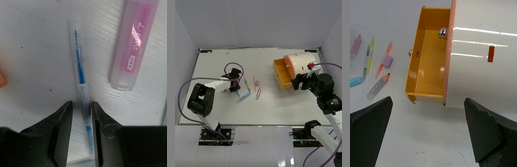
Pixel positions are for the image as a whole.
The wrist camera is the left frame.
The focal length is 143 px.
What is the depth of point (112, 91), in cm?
14.6
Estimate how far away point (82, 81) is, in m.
0.140
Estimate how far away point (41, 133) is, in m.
0.066
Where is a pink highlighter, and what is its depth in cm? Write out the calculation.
Position in the image: (135, 43)
Opposite edges: (116, 38), (145, 46)
Size in the image = √((145 − 116)² + (46 − 38)²) = 30 px
Actual size ≈ 2.5 cm
Distance from the camera = focal length × actual size / size in the image = 143 × 2.5 / 30 = 11.9 cm
